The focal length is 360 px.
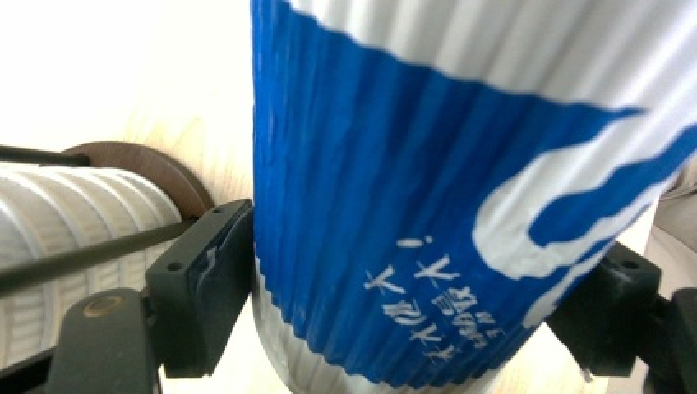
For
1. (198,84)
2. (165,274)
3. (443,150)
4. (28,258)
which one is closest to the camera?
(443,150)

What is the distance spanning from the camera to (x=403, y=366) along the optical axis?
67mm

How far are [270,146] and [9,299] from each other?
78 mm

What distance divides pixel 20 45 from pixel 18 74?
1.6 cm

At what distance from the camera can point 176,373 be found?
0.072m

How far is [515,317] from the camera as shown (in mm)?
60

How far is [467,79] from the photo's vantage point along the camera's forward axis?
0.127 feet

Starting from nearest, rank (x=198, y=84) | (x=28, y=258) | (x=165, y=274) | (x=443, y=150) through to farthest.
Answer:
(x=443, y=150), (x=165, y=274), (x=28, y=258), (x=198, y=84)

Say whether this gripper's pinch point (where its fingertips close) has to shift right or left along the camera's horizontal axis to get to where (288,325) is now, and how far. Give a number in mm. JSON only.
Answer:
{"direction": "left", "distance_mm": 22}

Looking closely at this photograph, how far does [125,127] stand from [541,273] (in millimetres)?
205

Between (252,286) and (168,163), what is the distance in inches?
4.61

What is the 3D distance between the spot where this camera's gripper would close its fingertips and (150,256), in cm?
9.3

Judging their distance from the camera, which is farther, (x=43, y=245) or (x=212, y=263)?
(x=43, y=245)

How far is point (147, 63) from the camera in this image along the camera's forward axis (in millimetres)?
187

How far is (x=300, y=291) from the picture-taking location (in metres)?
0.066

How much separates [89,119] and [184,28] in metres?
0.070

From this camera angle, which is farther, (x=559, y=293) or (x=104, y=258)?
(x=104, y=258)

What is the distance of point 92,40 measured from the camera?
0.187 meters

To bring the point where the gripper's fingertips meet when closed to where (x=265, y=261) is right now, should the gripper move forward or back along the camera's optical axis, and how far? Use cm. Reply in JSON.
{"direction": "back", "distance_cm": 4.2}

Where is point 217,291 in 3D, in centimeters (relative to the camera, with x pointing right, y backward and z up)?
(-2.8, -7.5, -2.0)

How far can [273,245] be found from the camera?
0.066 m

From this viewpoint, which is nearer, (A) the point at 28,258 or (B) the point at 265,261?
(B) the point at 265,261

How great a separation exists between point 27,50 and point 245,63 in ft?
0.386

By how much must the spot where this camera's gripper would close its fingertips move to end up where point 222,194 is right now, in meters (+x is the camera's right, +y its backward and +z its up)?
(-0.076, -0.074, 0.009)

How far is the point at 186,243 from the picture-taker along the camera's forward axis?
0.075 metres

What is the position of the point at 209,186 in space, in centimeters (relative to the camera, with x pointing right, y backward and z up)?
(-7.3, -18.7, 0.6)

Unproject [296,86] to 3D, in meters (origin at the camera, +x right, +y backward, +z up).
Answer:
(-0.007, -0.046, 0.014)
